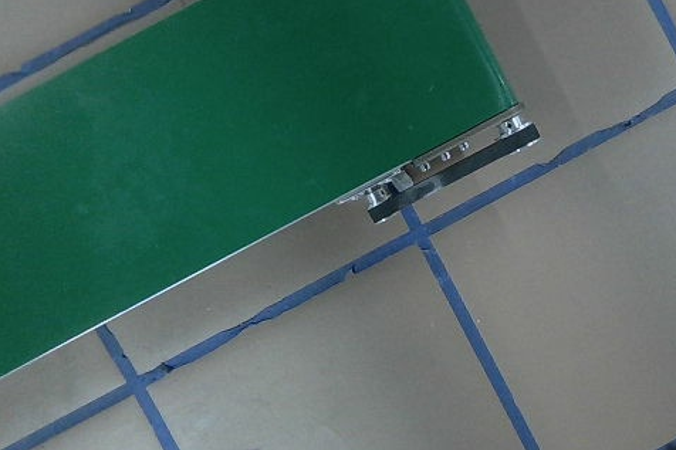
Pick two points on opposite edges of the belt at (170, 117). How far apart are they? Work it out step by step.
True size: about 13.9 cm
Endpoints: (130, 38), (237, 250)
Size in pixels = sqrt((237 - 130)^2 + (250 - 38)^2) = 237 px
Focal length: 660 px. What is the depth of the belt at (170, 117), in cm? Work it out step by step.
Depth = focal length * true size / size in pixels = 660 * 13.9 / 237 = 38.7 cm
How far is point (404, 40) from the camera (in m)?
0.398
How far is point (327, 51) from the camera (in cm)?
39.4
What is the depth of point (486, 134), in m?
0.411
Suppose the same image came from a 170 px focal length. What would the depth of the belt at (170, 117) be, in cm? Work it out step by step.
Depth = focal length * true size / size in pixels = 170 * 13.9 / 237 = 10.0 cm
